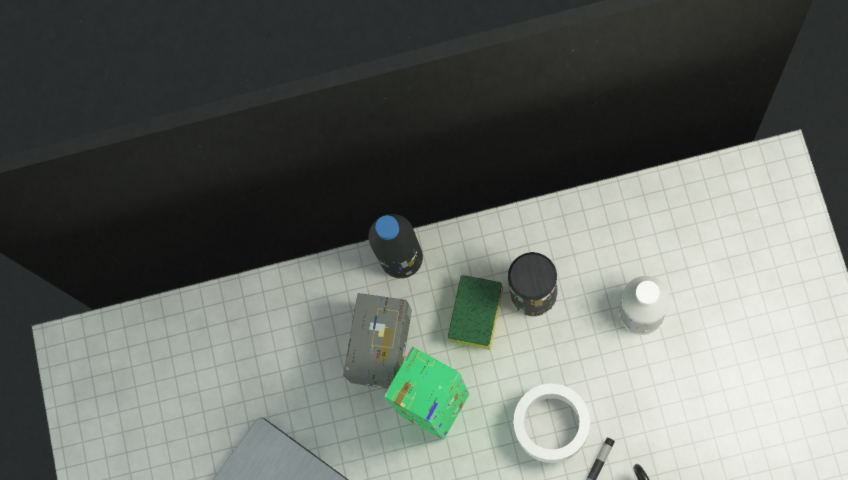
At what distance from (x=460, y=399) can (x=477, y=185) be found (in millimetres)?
474

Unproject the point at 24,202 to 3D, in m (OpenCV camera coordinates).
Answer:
(-0.529, -0.050, 1.878)

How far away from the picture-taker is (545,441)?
196.3 cm

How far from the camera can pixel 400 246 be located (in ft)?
6.255

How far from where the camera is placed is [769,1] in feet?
5.961

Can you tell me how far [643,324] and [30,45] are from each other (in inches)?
63.02

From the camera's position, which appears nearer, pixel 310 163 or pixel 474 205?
pixel 310 163

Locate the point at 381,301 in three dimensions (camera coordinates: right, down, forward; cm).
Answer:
(-5.9, 8.5, 195.6)

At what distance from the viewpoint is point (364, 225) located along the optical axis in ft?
7.724

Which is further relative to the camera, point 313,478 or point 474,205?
point 474,205

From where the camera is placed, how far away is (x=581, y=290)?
201.0cm

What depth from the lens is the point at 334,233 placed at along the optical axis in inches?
92.82

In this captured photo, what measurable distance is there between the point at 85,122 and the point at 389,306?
1.179m

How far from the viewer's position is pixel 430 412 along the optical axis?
1783 millimetres

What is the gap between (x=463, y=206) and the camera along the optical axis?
7.824 ft

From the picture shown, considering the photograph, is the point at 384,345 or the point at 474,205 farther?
the point at 474,205

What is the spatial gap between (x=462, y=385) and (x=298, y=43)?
120.8 centimetres
